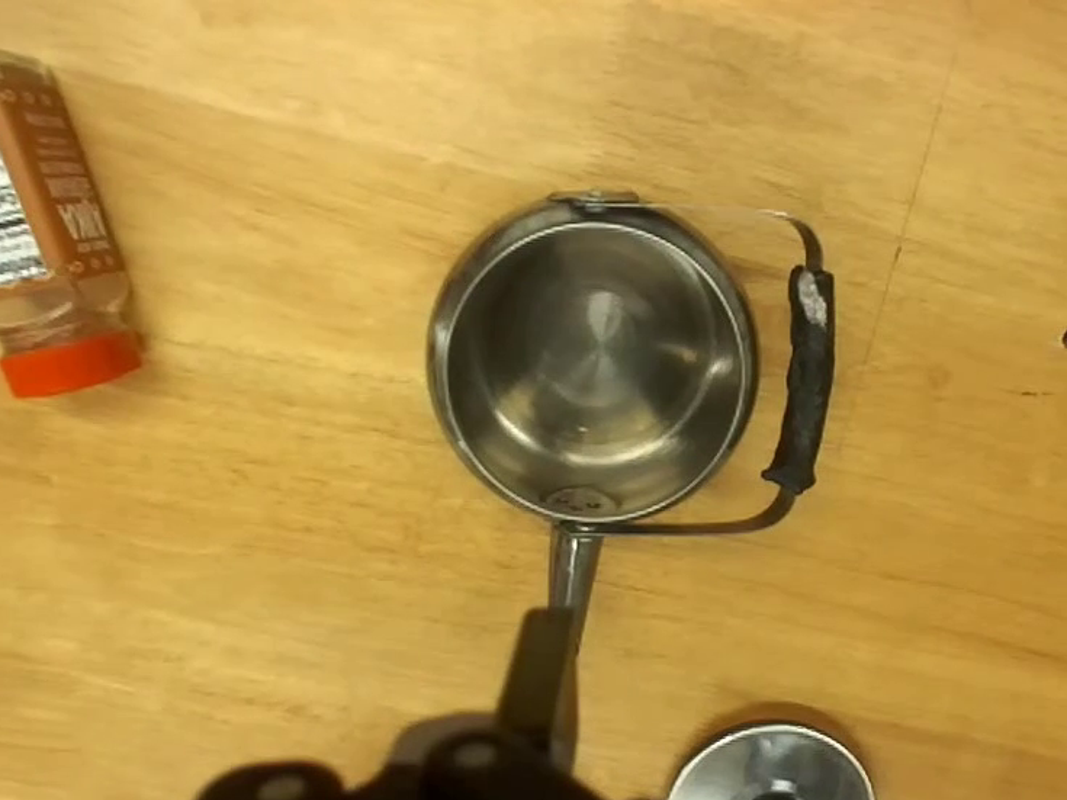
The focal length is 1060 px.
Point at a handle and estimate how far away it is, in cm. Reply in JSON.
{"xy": [812, 285], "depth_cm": 34.3}
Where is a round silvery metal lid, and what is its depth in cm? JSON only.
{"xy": [773, 789], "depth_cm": 47.2}
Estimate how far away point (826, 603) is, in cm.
45.6
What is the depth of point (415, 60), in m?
0.374
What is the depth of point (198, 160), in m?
0.380
